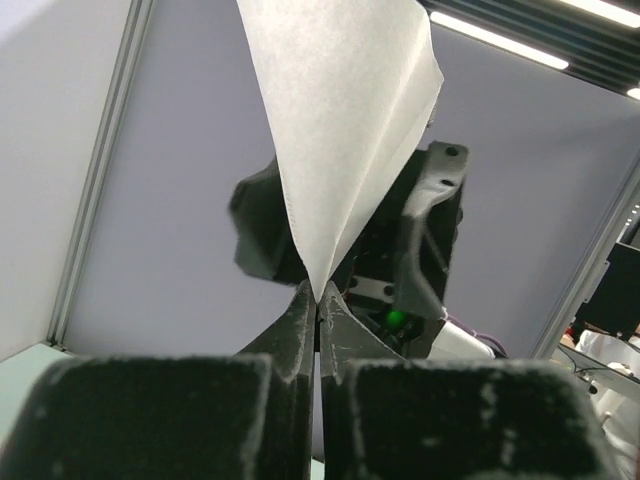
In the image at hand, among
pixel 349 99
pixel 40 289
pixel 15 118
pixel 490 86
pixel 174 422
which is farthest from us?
pixel 40 289

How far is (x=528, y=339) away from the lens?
834 millimetres

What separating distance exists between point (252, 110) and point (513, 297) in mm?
675

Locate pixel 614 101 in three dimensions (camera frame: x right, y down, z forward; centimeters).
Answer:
(55.6, -27.0, 73.9)

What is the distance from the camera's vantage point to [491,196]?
792 millimetres

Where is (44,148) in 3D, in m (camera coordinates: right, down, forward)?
(-0.510, -0.173, 0.707)

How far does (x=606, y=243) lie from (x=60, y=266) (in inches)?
46.25

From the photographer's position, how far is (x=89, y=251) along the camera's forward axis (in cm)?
90.5

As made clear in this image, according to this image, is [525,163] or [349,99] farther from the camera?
[525,163]

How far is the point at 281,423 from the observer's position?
0.04 meters

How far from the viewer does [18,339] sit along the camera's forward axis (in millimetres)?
835

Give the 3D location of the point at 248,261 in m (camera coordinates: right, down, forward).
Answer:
(-0.036, 0.009, 0.190)

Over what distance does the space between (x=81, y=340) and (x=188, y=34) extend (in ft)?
2.47

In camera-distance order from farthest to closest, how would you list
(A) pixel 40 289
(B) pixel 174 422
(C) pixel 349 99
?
(A) pixel 40 289, (C) pixel 349 99, (B) pixel 174 422

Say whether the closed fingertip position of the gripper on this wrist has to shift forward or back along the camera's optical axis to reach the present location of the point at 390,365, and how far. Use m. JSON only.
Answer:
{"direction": "back", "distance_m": 0.115}

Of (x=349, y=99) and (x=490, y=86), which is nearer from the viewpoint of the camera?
(x=349, y=99)

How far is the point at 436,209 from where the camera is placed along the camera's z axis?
0.20 m

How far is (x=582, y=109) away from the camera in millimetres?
747

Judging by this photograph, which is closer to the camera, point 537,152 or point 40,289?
point 537,152

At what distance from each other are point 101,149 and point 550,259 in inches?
38.55

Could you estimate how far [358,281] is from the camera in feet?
0.72

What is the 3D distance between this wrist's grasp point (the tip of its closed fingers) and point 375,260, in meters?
0.08

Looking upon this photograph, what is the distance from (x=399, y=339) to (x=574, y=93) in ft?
2.32

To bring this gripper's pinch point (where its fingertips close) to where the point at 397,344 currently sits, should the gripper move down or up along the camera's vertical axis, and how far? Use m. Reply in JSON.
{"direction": "down", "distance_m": 0.062}

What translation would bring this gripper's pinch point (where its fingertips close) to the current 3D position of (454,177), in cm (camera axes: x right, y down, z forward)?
(7.0, -5.2, 5.3)

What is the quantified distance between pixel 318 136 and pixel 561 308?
0.86 metres

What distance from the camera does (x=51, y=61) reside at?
648 millimetres
